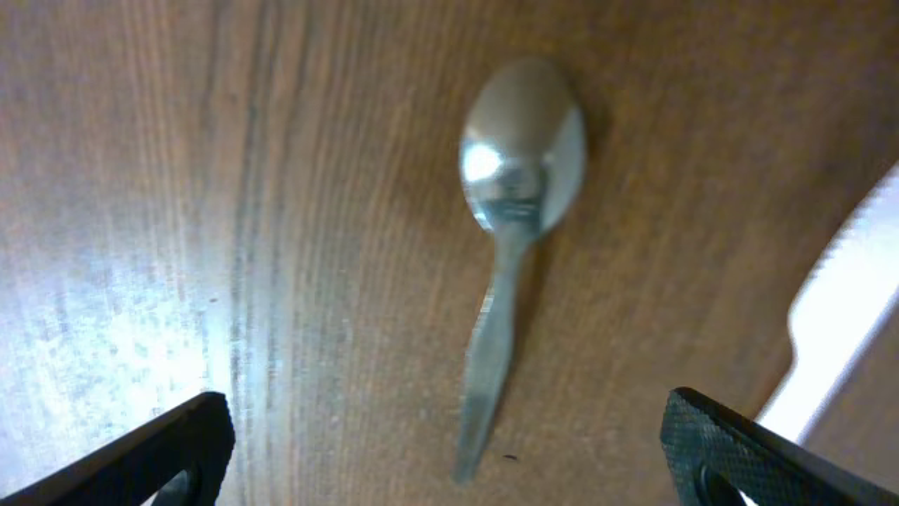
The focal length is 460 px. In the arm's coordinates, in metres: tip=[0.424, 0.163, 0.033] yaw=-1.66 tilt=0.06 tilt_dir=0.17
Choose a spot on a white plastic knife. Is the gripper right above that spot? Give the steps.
White plastic knife: pixel (844, 302)
Going straight down, the gripper lands at: (450, 312)
Error right in the image ≈ 0.113 m
Error up in the image ≈ 0.006 m
Image right, in the arm's axes = (cos(yaw), sin(yaw)) = (cos(-1.66), sin(-1.66)) = (-0.089, -0.996)
Image up, in the arm's axes = (-sin(yaw), cos(yaw)) = (0.996, -0.089)
Move = error right * image right + error up * image up = 0.113 * (-0.089, -0.996) + 0.006 * (0.996, -0.089) = (-0.004, -0.113) m
New position = tip + move = (0.424, 0.163) + (-0.004, -0.113) = (0.420, 0.050) m
Length of the move = sqrt((-0.004)^2 + (-0.113)^2) = 0.113 m
Lined up (within 0.02 m)? 0.113 >= 0.02, so no
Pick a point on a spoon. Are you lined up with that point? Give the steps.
Spoon: pixel (523, 135)
Going straight down, the gripper lands at: (450, 312)
Error right in the image ≈ 0.017 m
Error up in the image ≈ 0.052 m
Image right, in the arm's axes = (cos(yaw), sin(yaw)) = (cos(-1.66), sin(-1.66)) = (-0.089, -0.996)
Image up, in the arm's axes = (-sin(yaw), cos(yaw)) = (0.996, -0.089)
Move = error right * image right + error up * image up = 0.017 * (-0.089, -0.996) + 0.052 * (0.996, -0.089) = (0.050, -0.022) m
New position = tip + move = (0.424, 0.163) + (0.050, -0.022) = (0.474, 0.141) m
Length of the move = sqrt(0.050^2 + (-0.022)^2) = 0.055 m
Lined up (within 0.02 m)? 0.055 >= 0.02, so no
